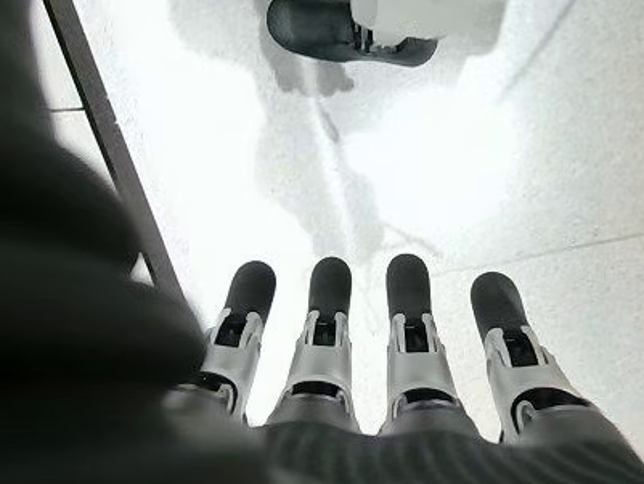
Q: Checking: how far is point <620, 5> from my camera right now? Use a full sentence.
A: The estimated depth of point <620, 5> from the camera is 47.6 centimetres.
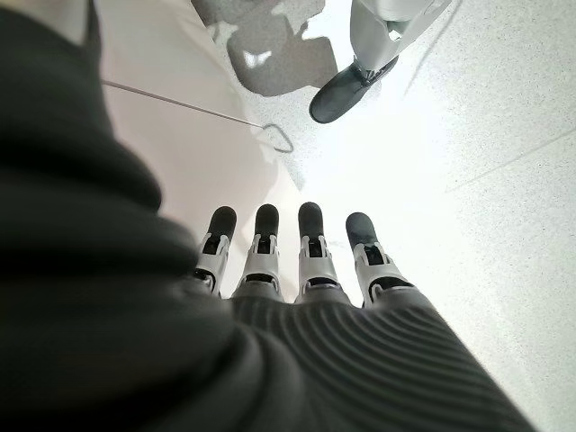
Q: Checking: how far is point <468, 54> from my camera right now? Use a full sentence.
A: The estimated depth of point <468, 54> from the camera is 45.1 centimetres.
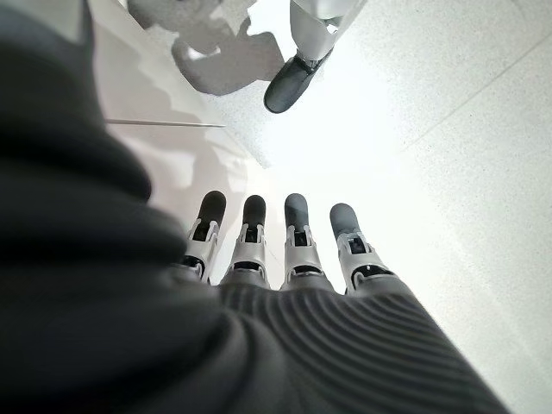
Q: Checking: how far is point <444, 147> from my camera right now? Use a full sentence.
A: The estimated depth of point <444, 147> from the camera is 54.8 centimetres.
